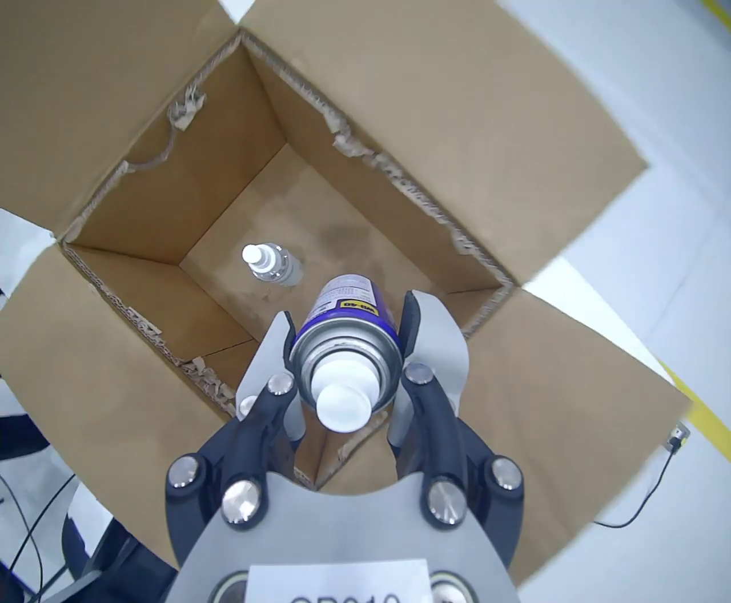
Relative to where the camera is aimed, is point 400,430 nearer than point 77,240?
Yes

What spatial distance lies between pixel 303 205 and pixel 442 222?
213 millimetres

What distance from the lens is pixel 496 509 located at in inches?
2.51

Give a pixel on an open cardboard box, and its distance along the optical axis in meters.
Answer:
[513, 143], 0.191 meters

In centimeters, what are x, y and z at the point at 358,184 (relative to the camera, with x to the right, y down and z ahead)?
(0.0, -11.3, 27.6)

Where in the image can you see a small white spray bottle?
[271, 264]

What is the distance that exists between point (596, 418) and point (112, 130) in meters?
0.394

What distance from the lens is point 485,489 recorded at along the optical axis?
0.068 metres

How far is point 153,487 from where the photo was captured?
207mm

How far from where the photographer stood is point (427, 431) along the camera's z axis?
75 millimetres

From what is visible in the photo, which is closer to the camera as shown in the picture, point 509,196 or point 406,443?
point 406,443

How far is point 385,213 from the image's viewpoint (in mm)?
286

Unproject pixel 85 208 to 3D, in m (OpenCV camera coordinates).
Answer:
(-0.234, -0.078, 0.223)

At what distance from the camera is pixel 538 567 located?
13.6cm

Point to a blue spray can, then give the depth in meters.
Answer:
[345, 337], 0.096 meters

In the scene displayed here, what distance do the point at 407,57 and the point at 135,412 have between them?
0.340 metres

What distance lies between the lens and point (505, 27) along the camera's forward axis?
17.7 cm

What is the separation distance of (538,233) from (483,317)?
7.5cm

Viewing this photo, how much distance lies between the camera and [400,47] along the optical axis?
7.50 inches

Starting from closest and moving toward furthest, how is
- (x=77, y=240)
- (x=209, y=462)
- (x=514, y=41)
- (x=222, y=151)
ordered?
(x=209, y=462) → (x=514, y=41) → (x=77, y=240) → (x=222, y=151)
